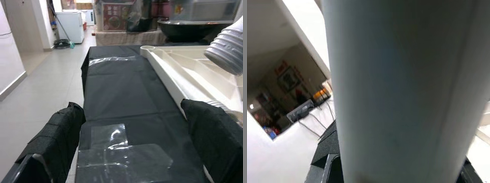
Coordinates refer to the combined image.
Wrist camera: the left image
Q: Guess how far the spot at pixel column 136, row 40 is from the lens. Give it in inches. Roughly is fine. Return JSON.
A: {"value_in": 49}
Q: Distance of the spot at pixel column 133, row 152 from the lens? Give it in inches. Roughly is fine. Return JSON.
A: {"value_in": 9}
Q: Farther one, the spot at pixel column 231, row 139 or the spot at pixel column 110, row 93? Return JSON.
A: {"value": "spot at pixel column 110, row 93"}
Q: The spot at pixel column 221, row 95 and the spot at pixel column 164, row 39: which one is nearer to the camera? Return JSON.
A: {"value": "spot at pixel column 221, row 95"}
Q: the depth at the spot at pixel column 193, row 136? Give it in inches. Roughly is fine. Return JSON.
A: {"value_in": 4}
